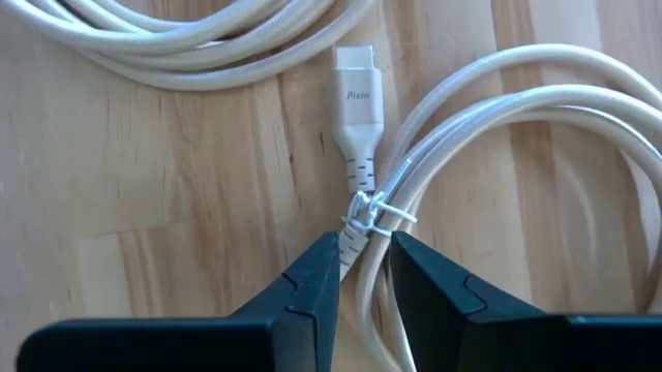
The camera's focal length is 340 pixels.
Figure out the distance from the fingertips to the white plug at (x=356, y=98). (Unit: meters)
0.054 meters

